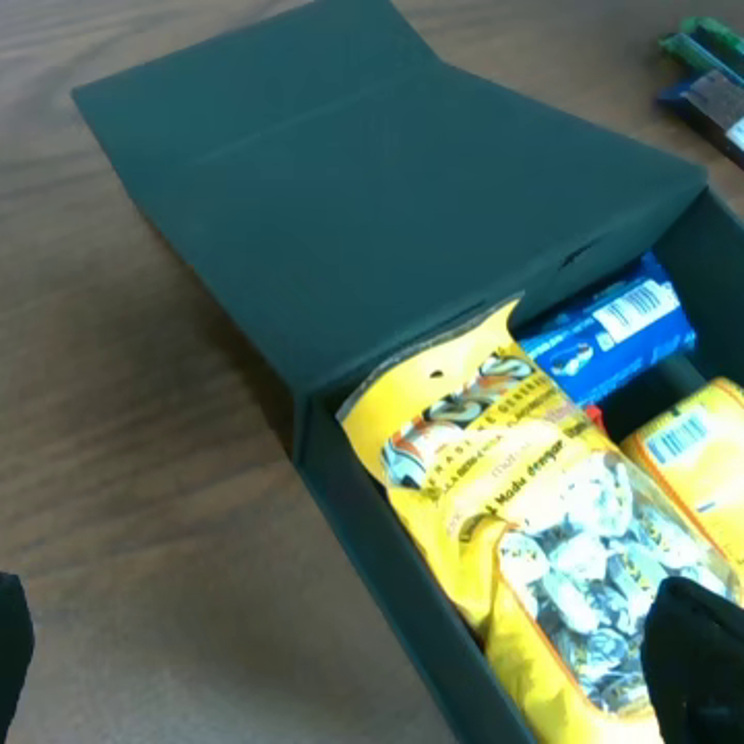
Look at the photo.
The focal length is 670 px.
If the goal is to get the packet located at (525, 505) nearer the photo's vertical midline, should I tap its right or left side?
right
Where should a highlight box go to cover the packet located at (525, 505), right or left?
right
